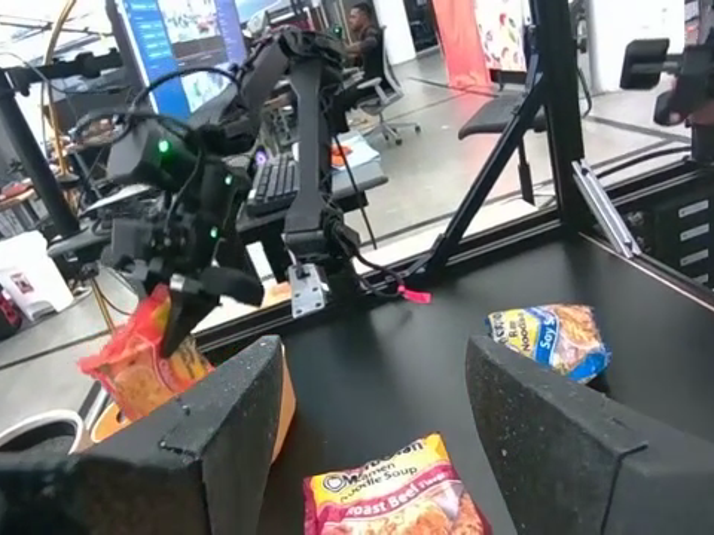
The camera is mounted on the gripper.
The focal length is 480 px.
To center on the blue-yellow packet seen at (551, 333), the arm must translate right.
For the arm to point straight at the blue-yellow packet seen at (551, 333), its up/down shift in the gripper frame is 163 millimetres down.
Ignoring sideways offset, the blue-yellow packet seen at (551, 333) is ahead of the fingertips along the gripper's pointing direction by 328 millimetres.
